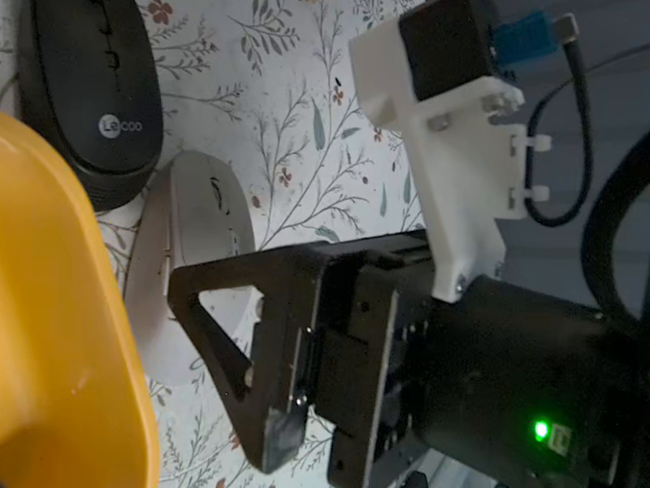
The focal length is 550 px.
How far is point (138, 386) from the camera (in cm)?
18.3
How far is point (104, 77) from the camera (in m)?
0.220
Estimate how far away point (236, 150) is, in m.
0.318
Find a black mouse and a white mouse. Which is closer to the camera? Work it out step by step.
Black mouse: pixel (88, 66), depth ≈ 21.7 cm
White mouse: pixel (197, 225), depth ≈ 24.9 cm
Comparison: 21.7 < 24.9
Closer to the camera: black mouse
